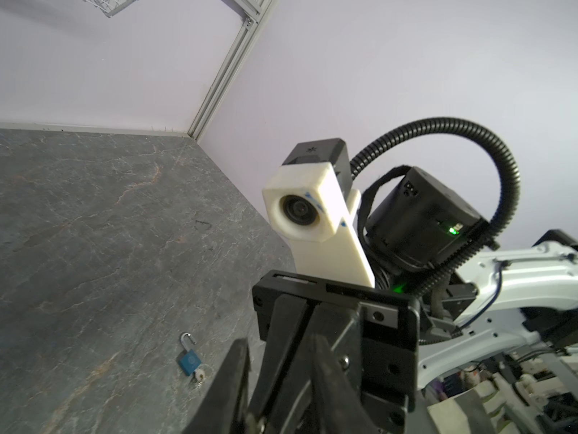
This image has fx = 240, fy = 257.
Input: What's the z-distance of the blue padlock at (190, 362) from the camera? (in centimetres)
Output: Along the camera's viewing axis, the blue padlock at (190, 362) is 34.3 cm out.
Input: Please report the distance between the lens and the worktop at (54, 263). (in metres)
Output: The estimated depth of the worktop at (54, 263) from the camera is 0.312 m.
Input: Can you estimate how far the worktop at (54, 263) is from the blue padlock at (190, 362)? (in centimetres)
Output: The actual distance between the blue padlock at (190, 362) and the worktop at (54, 263) is close to 22.4 cm.
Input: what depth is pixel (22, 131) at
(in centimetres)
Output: Along the camera's viewing axis, pixel (22, 131) is 39.8 cm out.
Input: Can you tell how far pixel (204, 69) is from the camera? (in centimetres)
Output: In camera coordinates, pixel (204, 69) has a depth of 68.7 cm.
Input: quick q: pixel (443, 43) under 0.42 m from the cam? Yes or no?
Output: No.
